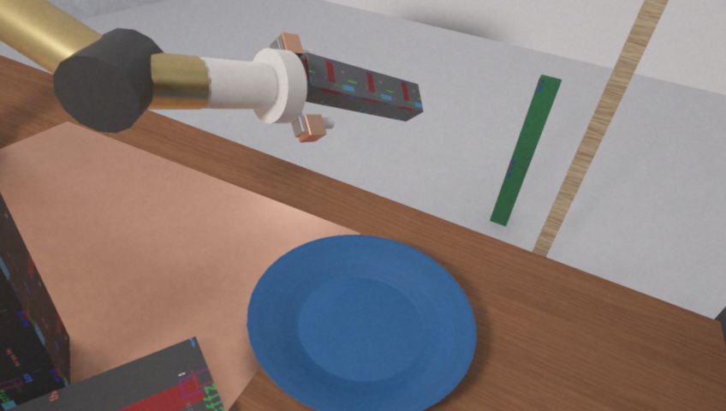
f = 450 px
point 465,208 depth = 2.151 m
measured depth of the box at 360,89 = 0.546 m
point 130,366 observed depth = 0.360 m
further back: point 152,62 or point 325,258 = point 325,258
